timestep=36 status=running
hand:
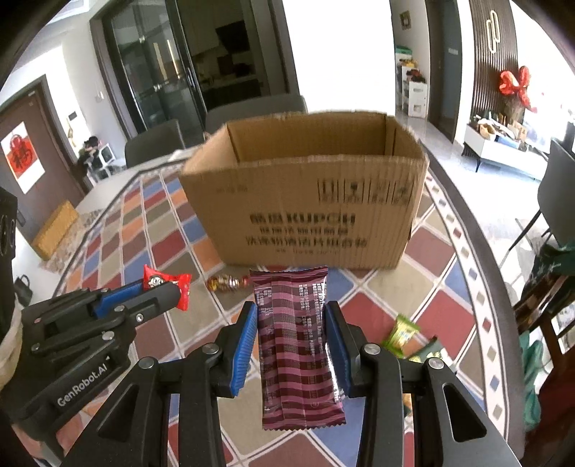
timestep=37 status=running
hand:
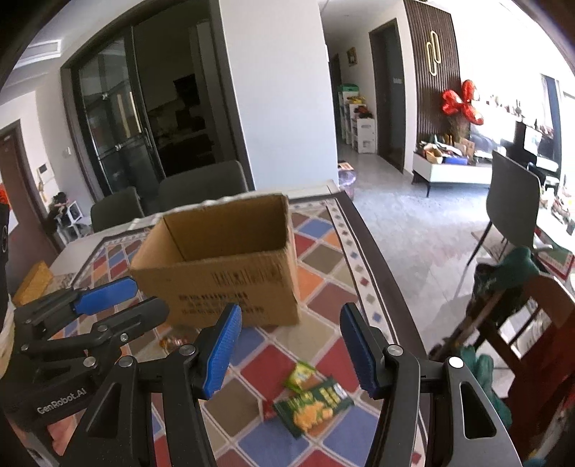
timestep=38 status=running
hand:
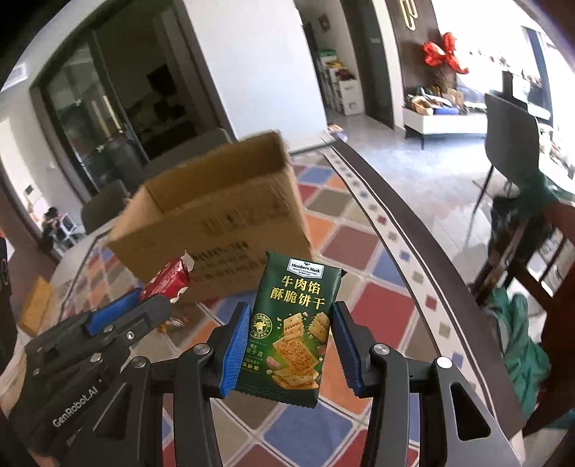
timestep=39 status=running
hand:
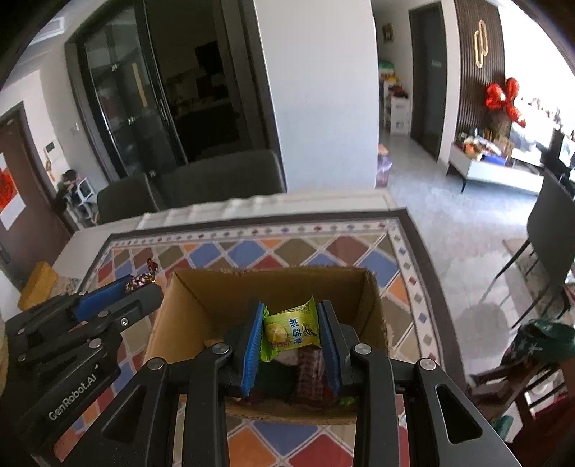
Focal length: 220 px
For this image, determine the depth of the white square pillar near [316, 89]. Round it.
Approx. 38 inches

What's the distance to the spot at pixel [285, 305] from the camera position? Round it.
Approx. 11 inches

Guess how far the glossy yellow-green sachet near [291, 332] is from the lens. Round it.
Approx. 4 inches

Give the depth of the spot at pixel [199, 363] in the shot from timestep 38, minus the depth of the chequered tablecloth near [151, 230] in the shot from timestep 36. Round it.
-13 inches

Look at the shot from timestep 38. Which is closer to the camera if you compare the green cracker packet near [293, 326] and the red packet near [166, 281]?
The green cracker packet

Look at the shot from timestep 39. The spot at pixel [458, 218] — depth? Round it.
Approx. 57 inches

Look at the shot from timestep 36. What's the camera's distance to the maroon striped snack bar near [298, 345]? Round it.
Approx. 4 inches

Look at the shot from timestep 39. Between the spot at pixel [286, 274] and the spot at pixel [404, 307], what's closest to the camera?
The spot at pixel [286, 274]

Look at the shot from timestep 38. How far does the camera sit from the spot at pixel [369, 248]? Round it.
Approx. 11 inches

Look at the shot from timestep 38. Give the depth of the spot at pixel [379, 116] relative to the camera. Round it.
Approx. 104 inches

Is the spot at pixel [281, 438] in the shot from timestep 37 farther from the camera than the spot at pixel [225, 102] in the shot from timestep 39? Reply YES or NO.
NO

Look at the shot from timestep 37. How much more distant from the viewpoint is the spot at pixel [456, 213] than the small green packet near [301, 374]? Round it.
Approx. 58 inches

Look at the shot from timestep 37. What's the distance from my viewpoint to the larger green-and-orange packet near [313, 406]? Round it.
Approx. 8 inches

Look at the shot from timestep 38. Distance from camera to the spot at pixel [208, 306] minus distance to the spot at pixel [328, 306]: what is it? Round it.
Approx. 7 inches

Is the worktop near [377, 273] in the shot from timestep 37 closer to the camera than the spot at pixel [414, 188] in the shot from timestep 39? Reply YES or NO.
YES

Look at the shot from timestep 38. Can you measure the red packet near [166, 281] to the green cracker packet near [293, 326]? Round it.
Approx. 4 inches

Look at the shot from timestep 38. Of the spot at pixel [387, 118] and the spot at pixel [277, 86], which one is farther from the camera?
The spot at pixel [387, 118]

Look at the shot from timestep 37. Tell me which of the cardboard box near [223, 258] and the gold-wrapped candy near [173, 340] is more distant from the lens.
The gold-wrapped candy

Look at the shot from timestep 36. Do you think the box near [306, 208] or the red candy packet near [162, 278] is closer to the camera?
The red candy packet

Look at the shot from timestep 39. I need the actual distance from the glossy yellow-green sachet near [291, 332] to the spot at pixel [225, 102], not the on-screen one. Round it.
Approx. 132 inches

